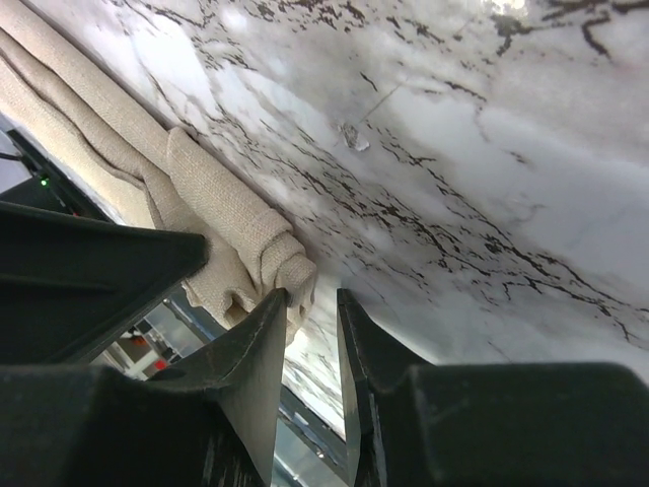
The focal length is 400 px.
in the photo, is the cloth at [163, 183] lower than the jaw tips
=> no
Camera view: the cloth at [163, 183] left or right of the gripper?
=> left
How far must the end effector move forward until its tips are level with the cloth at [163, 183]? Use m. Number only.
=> 0.054
